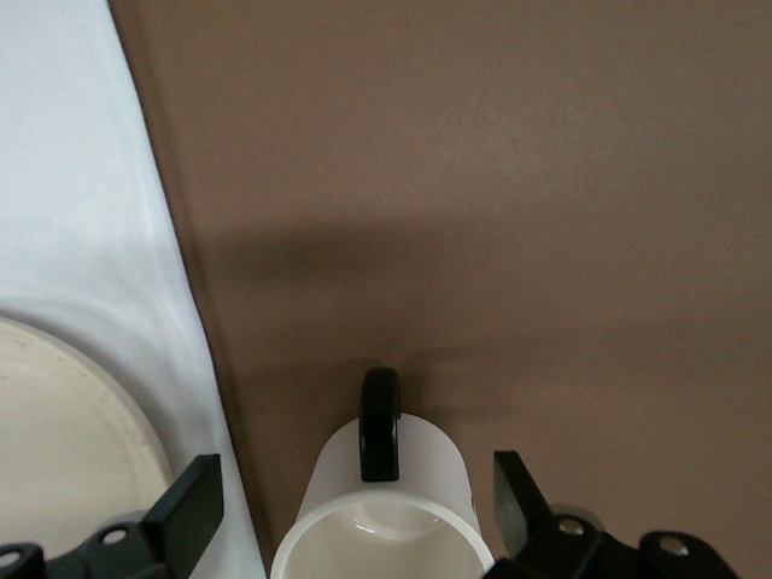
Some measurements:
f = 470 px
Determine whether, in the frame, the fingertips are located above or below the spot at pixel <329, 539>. Above.
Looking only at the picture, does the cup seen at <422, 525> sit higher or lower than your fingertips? Lower.
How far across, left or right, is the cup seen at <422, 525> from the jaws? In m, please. 0.031 m right.
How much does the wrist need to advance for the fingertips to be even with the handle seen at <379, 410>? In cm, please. 3.3 cm.
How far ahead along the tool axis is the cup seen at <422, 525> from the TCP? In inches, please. 3.8 in.
